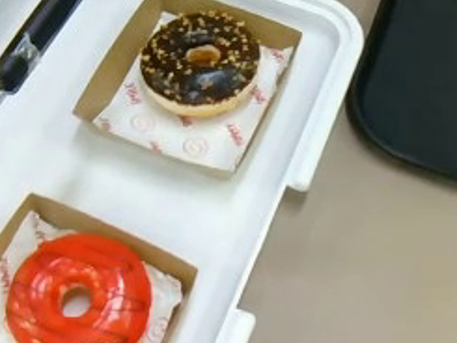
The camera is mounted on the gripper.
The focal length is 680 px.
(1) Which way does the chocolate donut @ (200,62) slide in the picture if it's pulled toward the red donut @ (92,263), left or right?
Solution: Left.
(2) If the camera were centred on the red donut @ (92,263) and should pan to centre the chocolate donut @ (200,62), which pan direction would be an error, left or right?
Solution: Left.
